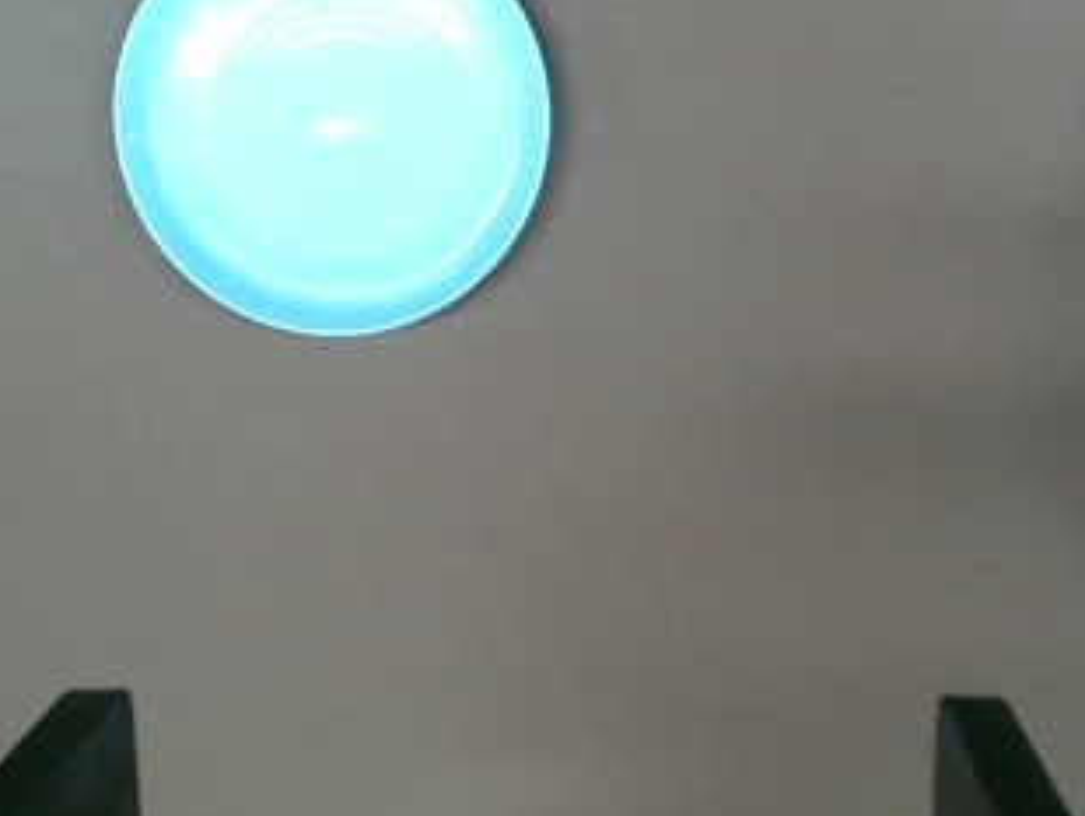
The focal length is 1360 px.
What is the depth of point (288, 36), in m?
0.584
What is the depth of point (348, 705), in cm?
62.3
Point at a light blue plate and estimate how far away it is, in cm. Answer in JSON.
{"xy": [334, 71], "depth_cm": 58.5}
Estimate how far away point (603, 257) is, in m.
0.597
